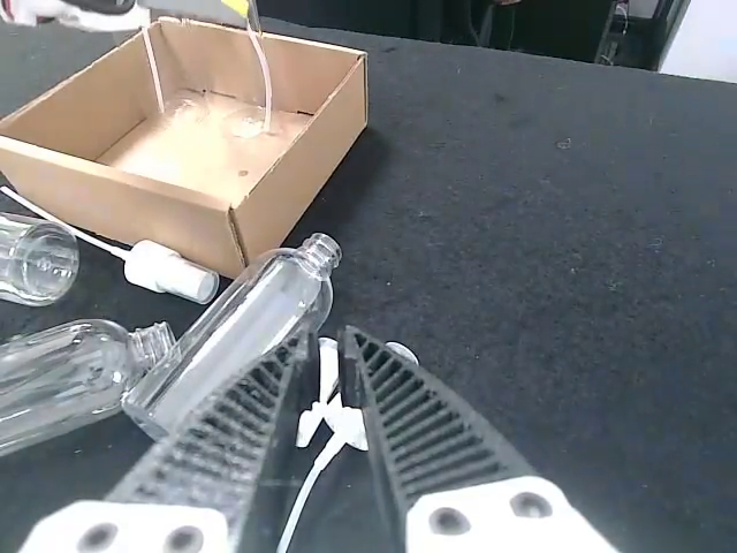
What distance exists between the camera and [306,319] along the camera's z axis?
21.5 cm

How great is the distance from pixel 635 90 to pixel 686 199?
3.97 inches

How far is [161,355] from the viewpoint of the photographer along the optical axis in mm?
203

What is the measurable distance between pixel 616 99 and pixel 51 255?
32.8cm

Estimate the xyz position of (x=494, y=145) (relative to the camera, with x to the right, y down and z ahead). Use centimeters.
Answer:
(7.7, -7.2, 30.3)

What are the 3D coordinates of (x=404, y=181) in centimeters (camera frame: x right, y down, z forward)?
(2.4, -4.9, 28.6)

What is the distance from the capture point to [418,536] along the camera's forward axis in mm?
73

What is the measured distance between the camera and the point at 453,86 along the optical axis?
0.343 m

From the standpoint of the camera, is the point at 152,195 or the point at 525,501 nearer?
the point at 525,501

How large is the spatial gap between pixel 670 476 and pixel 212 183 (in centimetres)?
24.6

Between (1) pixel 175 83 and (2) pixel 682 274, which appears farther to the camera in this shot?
(1) pixel 175 83

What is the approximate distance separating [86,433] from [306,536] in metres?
0.094

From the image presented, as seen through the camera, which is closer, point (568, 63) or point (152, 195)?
point (152, 195)

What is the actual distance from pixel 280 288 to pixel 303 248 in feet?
0.075

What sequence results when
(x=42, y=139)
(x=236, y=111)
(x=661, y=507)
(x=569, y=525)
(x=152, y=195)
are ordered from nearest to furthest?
(x=569, y=525) → (x=661, y=507) → (x=152, y=195) → (x=42, y=139) → (x=236, y=111)

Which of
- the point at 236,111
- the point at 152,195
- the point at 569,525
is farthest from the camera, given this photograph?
the point at 236,111

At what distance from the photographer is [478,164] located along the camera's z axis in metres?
0.293

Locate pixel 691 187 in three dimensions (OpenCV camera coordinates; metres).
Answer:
(0.173, -0.044, 0.276)

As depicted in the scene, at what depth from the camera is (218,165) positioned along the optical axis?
29.5 centimetres

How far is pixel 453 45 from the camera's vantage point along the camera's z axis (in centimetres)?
37.4

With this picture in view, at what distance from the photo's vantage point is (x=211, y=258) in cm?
23.6

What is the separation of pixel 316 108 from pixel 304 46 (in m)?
0.036

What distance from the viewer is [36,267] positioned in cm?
23.3
